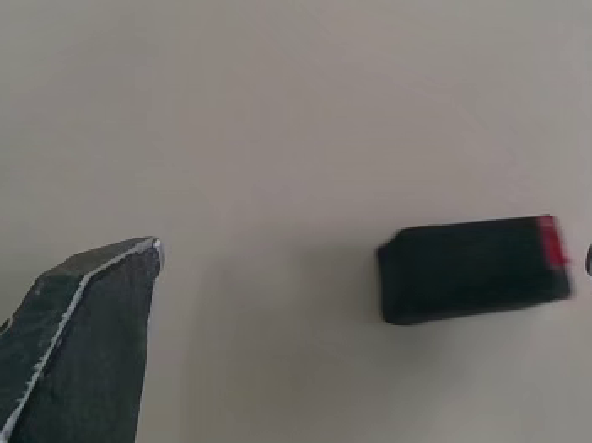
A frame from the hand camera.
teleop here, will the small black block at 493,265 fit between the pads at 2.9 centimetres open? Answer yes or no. Yes
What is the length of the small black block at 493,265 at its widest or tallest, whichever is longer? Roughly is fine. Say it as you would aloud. Three centimetres
